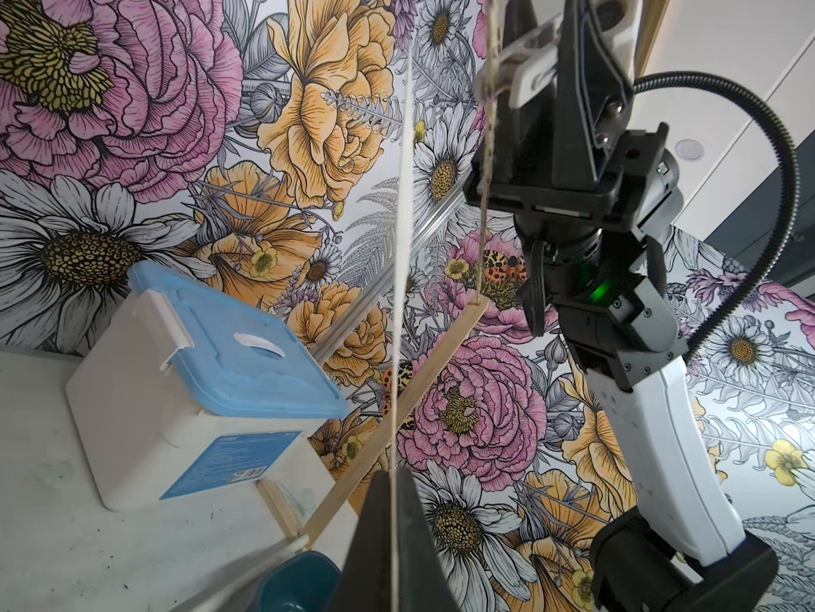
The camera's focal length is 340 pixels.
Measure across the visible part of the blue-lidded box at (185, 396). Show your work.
Actual span: about 28.3 cm
Endpoints: (121, 306), (245, 480)
Span in the image = sqrt((245 - 121)^2 + (480 - 306)^2) = 214 px
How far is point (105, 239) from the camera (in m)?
0.459
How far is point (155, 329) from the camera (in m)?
0.368
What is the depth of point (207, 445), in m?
0.390
